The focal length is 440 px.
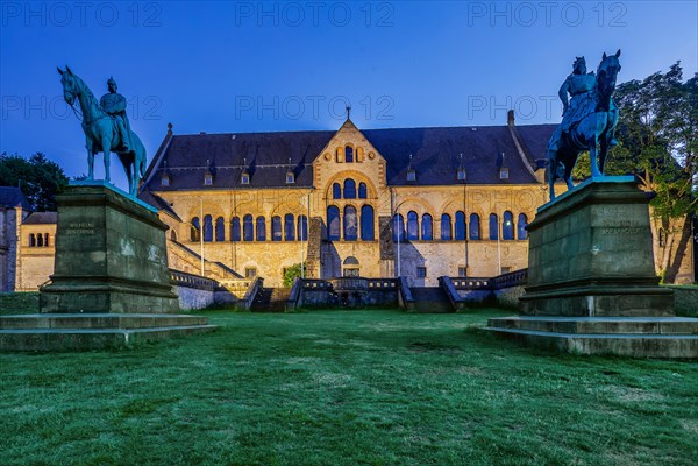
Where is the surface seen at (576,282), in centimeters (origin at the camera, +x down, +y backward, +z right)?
(113, -1005, 519)

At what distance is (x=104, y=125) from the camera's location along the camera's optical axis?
12047mm

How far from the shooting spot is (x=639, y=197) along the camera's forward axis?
9.84 metres

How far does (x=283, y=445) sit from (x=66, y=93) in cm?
1153

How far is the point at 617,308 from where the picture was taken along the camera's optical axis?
9.19m

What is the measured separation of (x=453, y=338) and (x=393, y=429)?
7.34 meters

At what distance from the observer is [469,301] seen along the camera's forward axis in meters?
34.2

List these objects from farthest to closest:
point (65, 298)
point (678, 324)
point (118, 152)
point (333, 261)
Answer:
point (333, 261)
point (118, 152)
point (65, 298)
point (678, 324)

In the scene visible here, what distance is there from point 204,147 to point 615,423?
5147 cm

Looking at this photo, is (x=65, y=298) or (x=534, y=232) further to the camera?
(x=534, y=232)

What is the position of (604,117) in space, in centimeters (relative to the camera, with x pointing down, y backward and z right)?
(-285, -1087, 629)

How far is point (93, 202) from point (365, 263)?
1333 inches

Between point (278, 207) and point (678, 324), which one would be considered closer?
point (678, 324)

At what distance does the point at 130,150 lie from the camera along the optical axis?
13391 mm

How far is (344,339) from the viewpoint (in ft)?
35.0

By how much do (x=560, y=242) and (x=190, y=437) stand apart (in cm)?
1035

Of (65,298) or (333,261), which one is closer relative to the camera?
(65,298)

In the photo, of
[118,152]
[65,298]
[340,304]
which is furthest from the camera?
[340,304]

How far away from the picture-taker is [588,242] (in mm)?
9977

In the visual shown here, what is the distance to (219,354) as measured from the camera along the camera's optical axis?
812cm

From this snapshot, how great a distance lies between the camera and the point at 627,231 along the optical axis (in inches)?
386

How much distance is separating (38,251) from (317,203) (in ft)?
101

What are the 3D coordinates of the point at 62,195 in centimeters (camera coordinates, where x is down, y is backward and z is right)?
(-95, -1102, -717)
